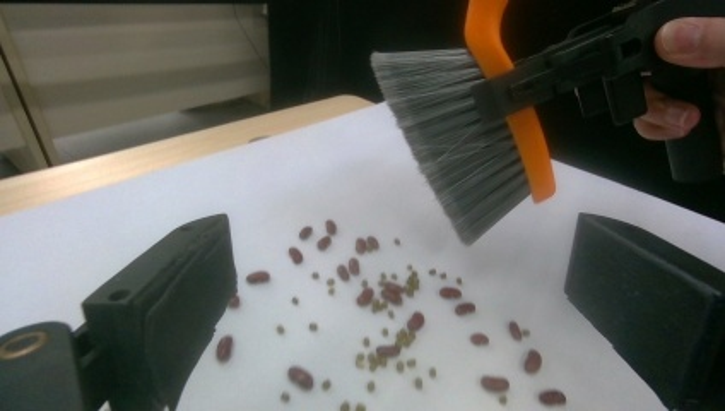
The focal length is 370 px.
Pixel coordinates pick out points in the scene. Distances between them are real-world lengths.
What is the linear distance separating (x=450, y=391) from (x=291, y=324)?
0.105 meters

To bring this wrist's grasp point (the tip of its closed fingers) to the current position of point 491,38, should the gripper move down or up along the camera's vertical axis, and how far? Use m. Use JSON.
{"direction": "up", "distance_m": 0.101}

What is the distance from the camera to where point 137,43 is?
1.237m

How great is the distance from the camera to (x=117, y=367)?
59mm

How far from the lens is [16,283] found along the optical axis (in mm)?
241

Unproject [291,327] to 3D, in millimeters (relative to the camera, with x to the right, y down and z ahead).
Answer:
(-46, 79, 239)

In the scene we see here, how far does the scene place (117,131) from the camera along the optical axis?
1.357 m

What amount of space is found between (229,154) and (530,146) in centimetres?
31.1

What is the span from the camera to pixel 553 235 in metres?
0.357

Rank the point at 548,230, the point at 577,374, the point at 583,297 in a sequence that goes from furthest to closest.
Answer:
the point at 548,230
the point at 577,374
the point at 583,297

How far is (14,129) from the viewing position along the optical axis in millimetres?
1104

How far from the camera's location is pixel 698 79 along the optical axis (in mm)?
194

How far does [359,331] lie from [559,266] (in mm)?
192

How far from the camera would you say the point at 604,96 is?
22.1cm

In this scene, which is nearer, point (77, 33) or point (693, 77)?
point (693, 77)

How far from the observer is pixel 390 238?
1.063 ft

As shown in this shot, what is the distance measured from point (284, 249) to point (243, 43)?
144.5 centimetres

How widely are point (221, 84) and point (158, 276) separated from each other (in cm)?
162.1

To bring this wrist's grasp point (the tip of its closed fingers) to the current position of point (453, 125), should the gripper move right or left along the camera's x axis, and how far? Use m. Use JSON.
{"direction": "right", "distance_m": 0.045}

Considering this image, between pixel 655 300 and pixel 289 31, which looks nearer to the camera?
pixel 655 300

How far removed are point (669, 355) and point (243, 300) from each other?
0.234 metres

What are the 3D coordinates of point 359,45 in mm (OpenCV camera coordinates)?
(-10, -536, 1239)

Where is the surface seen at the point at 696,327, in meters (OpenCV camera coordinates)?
(0.055, 0.020, 0.061)

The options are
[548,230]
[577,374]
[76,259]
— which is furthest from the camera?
[548,230]

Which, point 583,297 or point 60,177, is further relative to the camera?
point 60,177

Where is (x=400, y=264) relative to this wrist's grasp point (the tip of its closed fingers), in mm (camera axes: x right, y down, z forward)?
(21, 40, 185)

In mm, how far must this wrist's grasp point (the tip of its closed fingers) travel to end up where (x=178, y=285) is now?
63
